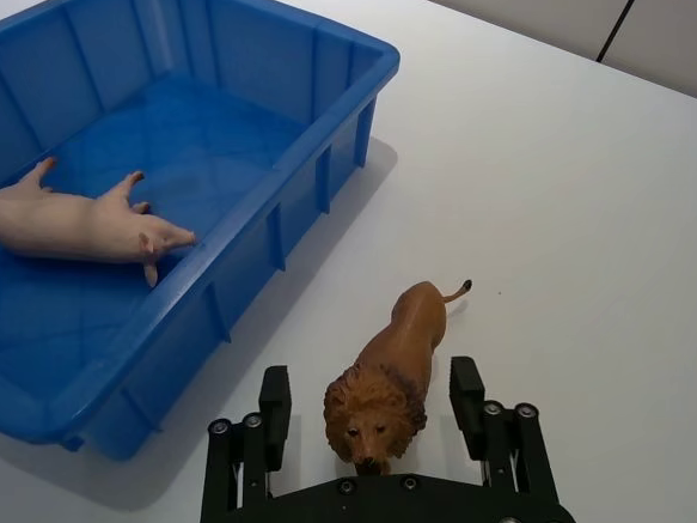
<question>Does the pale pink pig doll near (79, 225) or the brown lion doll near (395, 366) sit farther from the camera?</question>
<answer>pale pink pig doll</answer>
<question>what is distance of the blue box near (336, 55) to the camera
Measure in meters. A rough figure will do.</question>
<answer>0.27</answer>
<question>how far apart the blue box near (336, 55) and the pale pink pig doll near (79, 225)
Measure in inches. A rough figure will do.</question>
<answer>6</answer>
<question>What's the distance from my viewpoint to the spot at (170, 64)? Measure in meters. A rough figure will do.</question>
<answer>0.33</answer>
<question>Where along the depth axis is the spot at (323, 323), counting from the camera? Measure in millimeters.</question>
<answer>235</answer>
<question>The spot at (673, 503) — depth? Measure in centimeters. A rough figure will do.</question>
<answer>20</answer>
